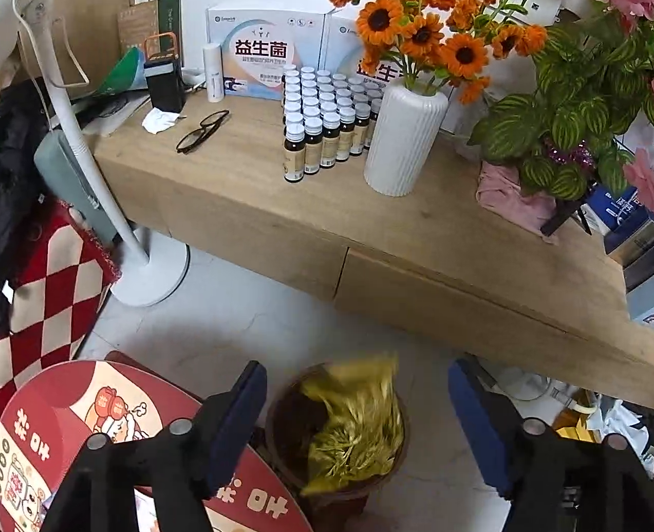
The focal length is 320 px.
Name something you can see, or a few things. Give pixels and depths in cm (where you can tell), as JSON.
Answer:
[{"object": "white fan", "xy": [64, 114]}, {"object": "striped-leaf plant", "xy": [571, 109], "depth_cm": 33.3}, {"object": "wooden worktop", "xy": [276, 206], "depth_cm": 50.4}]

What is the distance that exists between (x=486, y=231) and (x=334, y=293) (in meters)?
0.326

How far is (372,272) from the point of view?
52.1cm

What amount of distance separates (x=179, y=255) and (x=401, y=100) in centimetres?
80.1

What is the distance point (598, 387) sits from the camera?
0.566 metres

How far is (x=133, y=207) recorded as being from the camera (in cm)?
68.1

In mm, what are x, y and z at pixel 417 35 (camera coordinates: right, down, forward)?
(94, -261, 275)

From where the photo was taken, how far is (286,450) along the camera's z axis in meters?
0.556

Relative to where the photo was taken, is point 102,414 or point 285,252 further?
point 285,252

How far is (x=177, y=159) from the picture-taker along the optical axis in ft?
1.800

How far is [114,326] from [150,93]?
0.664 meters

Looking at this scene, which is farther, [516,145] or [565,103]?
[565,103]

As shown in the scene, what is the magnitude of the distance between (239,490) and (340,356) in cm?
56.6

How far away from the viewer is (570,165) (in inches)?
16.20

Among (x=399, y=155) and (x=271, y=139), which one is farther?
(x=271, y=139)

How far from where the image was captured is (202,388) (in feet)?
2.472

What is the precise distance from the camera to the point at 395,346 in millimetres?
865

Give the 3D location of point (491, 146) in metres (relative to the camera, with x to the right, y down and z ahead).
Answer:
(0.196, -0.148, 0.326)
